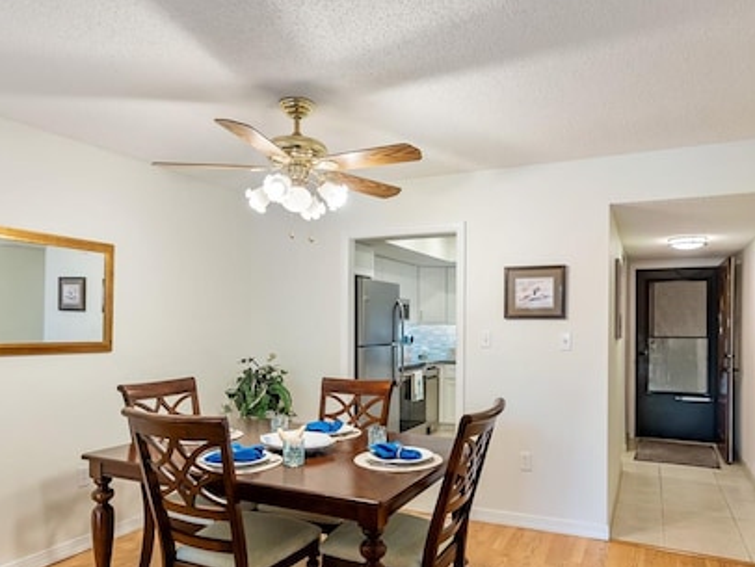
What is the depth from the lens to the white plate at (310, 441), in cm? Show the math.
Opposite edges: (260, 441), (336, 441)
Physical span across the view ≈ 32.2 cm
Apparent span = 336 - 260 = 76 px
Focal length ≈ 560 px
Distance = focal length * physical span / apparent span = 560 * 32.2 / 76 = 237.3 cm
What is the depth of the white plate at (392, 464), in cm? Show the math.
Opposite edges: (354, 463), (441, 458)
Physical span across the view ≈ 33.2 cm
Apparent span = sqrt((441 - 354)^2 + (463 - 458)^2) = 87 px
Distance = focal length * physical span / apparent span = 560 * 33.2 / 87 = 213.7 cm
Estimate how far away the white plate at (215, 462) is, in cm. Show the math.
Opposite edges: (198, 460), (280, 460)
Physical span across the view ≈ 30.2 cm
Apparent span = 280 - 198 = 82 px
Distance = focal length * physical span / apparent span = 560 * 30.2 / 82 = 206.2 cm
